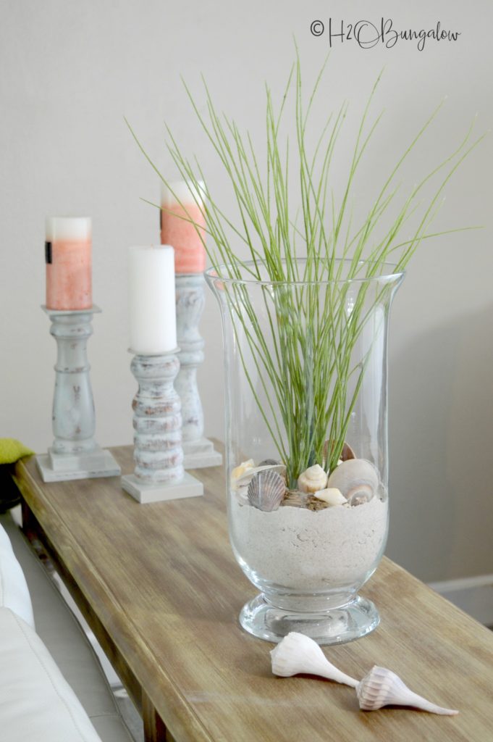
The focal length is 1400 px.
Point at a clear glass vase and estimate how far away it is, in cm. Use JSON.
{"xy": [307, 442], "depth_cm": 145.3}
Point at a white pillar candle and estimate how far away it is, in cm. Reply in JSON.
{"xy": [152, 300], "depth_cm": 186.4}
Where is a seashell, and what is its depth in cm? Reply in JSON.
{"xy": [392, 693], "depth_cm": 129.1}
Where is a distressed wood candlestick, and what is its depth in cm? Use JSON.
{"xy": [188, 371], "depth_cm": 203.8}
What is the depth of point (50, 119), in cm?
255.8
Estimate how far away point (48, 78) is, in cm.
254.0
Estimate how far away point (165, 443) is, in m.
1.898
